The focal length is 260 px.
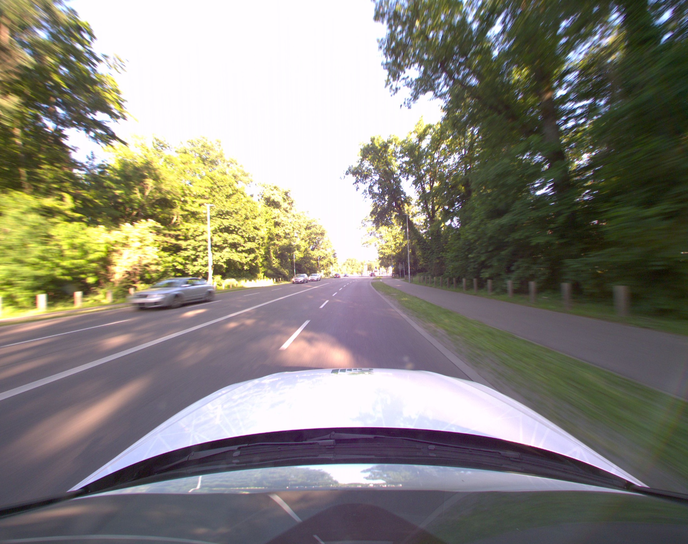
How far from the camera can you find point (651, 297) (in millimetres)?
6712

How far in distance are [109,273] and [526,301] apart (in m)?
26.1

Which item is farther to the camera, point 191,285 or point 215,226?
point 215,226

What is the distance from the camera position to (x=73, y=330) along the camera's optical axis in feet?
23.1

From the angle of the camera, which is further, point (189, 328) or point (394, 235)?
point (394, 235)

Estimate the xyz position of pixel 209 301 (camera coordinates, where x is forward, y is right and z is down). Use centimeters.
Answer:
(1407, -761, 168)

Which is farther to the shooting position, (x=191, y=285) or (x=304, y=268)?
(x=304, y=268)

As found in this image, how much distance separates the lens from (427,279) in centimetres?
3020

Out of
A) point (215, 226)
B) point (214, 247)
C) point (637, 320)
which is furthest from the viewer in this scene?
point (214, 247)

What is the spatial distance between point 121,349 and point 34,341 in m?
2.90

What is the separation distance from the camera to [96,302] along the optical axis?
16465mm

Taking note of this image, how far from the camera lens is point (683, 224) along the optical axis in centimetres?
630

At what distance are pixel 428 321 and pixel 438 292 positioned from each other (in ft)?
32.0

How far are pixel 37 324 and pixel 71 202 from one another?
13040 millimetres

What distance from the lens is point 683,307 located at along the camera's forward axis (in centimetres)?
594

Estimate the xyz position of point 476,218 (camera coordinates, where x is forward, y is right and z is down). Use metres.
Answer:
(14.89, 7.38, -2.96)

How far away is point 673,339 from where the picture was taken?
4970 mm

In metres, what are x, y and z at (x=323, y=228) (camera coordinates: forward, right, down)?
(74.68, -7.27, -12.09)

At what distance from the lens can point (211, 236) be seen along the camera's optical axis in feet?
84.3

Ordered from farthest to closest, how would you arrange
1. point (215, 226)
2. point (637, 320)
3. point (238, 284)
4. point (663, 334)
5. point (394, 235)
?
1. point (394, 235)
2. point (238, 284)
3. point (215, 226)
4. point (637, 320)
5. point (663, 334)

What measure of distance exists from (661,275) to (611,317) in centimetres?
240

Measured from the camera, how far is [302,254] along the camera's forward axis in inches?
2681

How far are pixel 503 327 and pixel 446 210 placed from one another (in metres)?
17.9
